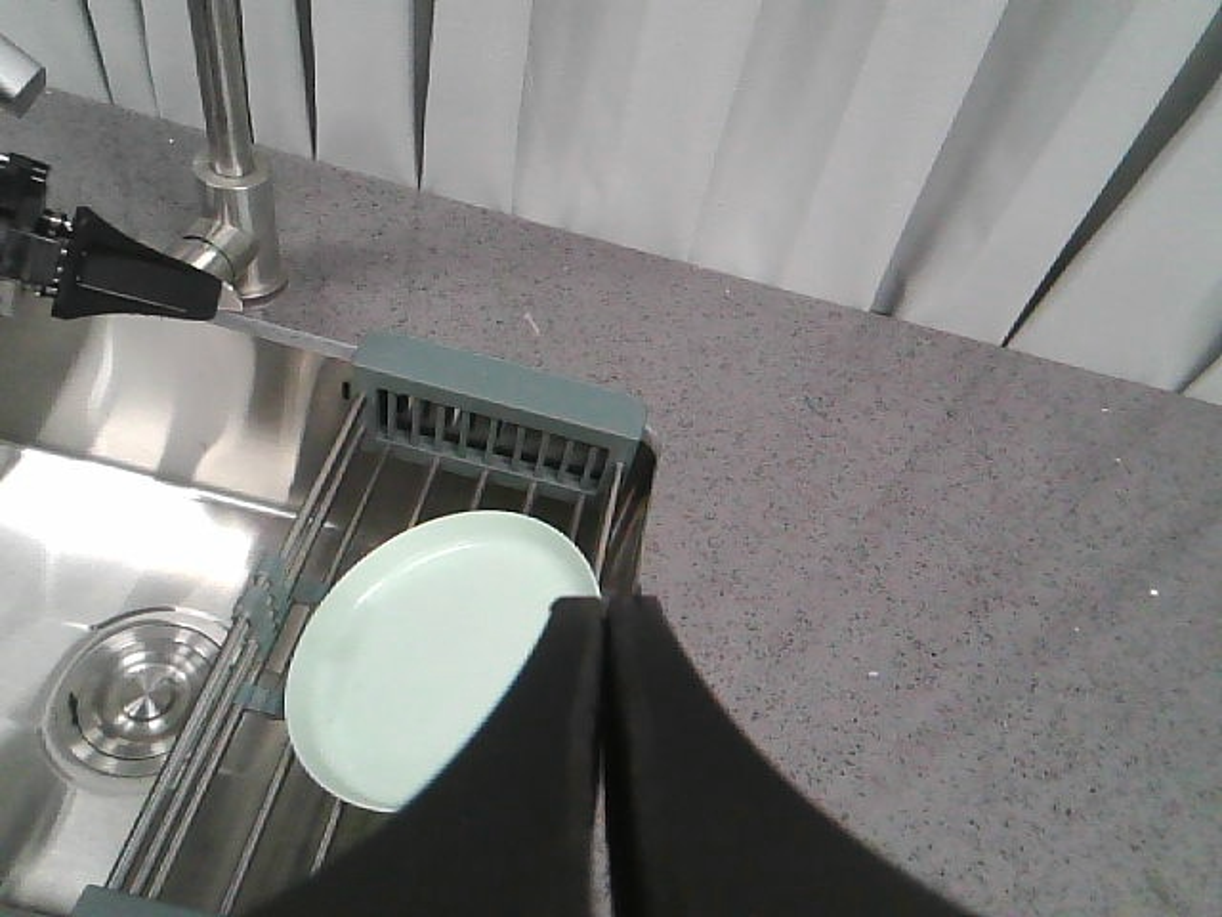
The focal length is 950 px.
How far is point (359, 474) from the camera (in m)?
0.631
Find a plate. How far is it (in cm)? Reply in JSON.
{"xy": [426, 631], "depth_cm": 54.8}
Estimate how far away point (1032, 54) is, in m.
0.582
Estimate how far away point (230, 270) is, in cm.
57.0
